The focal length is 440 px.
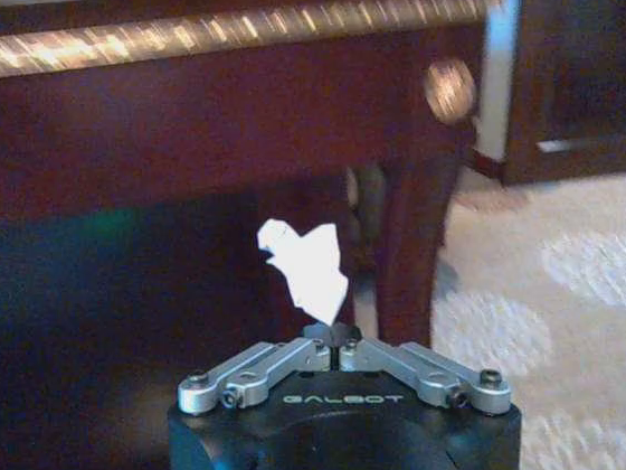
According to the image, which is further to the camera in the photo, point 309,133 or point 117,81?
point 309,133

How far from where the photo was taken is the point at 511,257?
4.691ft

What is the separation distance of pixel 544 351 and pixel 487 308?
19.4 centimetres

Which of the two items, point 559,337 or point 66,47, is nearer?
point 66,47

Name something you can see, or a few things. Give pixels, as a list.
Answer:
- white paper scrap [303,266]

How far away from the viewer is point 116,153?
0.32 m

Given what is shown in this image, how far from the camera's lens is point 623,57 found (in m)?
1.74

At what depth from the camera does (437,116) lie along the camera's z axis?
0.38 metres

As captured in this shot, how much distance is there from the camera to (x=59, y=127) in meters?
0.30

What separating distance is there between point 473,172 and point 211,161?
78.21 inches

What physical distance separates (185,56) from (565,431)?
956 mm

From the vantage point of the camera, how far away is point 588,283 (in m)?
1.27

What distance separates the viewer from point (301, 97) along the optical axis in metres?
0.34

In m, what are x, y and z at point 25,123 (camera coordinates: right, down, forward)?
(-0.199, -0.077, 0.296)

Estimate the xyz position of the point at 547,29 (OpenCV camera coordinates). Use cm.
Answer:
(89.8, -78.8, 166.6)

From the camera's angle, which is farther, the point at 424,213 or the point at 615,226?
the point at 615,226

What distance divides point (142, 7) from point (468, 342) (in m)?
1.05

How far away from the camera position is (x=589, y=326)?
1116 millimetres
